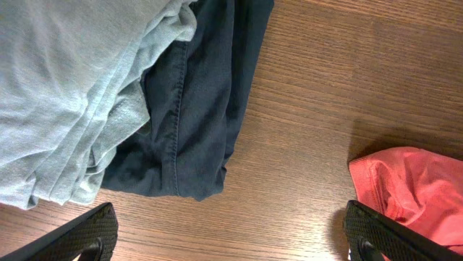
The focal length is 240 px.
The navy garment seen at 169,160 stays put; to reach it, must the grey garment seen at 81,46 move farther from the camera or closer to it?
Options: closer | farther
farther

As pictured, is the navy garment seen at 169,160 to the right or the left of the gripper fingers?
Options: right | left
left

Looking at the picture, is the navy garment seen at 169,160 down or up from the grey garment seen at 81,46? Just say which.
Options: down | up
down

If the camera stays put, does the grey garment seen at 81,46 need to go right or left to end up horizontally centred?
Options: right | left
right

